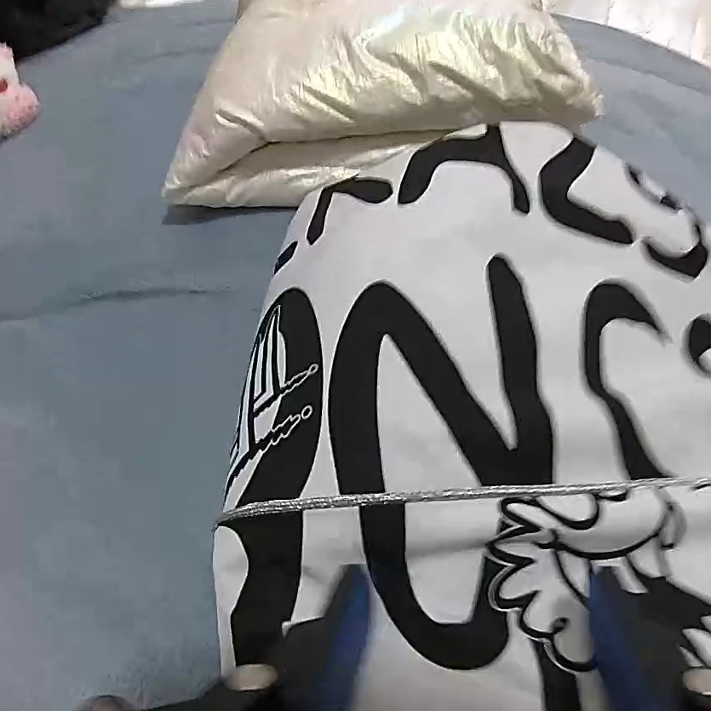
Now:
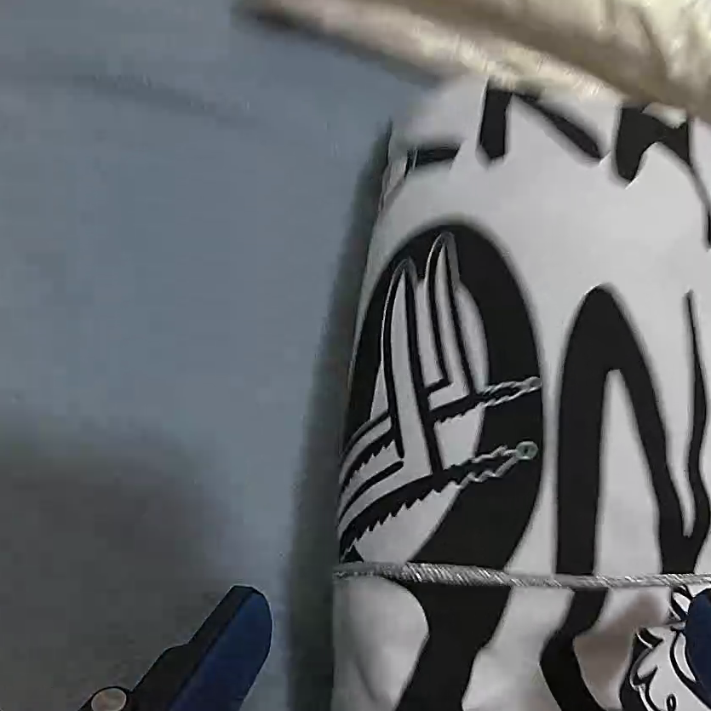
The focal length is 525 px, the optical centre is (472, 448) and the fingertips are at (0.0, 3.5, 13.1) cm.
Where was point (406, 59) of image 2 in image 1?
[294, 197]
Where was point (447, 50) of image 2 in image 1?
[322, 176]
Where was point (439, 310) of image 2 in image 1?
[267, 351]
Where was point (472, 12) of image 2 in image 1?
[327, 141]
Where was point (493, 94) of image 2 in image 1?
[326, 191]
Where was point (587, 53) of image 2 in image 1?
[428, 121]
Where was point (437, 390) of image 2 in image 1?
[258, 399]
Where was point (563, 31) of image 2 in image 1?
[396, 118]
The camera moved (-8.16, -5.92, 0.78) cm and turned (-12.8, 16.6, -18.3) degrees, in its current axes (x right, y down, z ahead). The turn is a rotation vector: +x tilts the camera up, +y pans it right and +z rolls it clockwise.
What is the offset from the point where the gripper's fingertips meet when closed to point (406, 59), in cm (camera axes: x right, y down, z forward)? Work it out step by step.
In image 1: (294, 197)
Lens distortion: large, but it mostly cancels out here
Without the rotation = (294, 197) rotated by (12.8, -16.6, 18.3) degrees = (198, -111)
Disparity in x = 198 - 406 = -208 px
Pixels from centre = 198 - 472 = -274 px
Depth = (focal length * move right - pixels from centre * move ahead) / disparity = (525 * (-8.16) - (-274) * 0.78) / (-208) = (-4284 - (-213.72)) / (-208) = -4070.28 / (-208) = 19.6 cm
Right of the camera ≈ -3.1 cm
Down from the camera ≈ -18.3 cm
Offset = (right, down, depth) - fingertips = (-3.1, -18.3, 19.6) - (0.0, 3.5, 13.1) = (-3.1, -21.8, 6.5) cm
Is that point where the fingertips would close? no
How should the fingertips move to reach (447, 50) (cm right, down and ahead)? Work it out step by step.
In image 1: (322, 176)
Lens distortion: large, but it mostly cancels out here
Without the rotation = (322, 176) rotated by (12.8, -16.6, 18.3) degrees = (245, -119)
Disparity in x = 245 - 447 = -202 px
Pixels from centre = 245 - 472 = -227 px
Depth = (focal length * move right - pixels from centre * move ahead) / disparity = (525 * (-8.16) - (-227) * 0.78) / (-202) = (-4284 - (-177.06)) / (-202) = -4106.94 / (-202) = 20.3 cm
Right of the camera ≈ -1.2 cm
Down from the camera ≈ -19.5 cm
Offset = (right, down, depth) - fingertips = (-1.2, -19.5, 20.3) - (0.0, 3.5, 13.1) = (-1.2, -23.0, 7.2) cm
Is that point where the fingertips would close? no
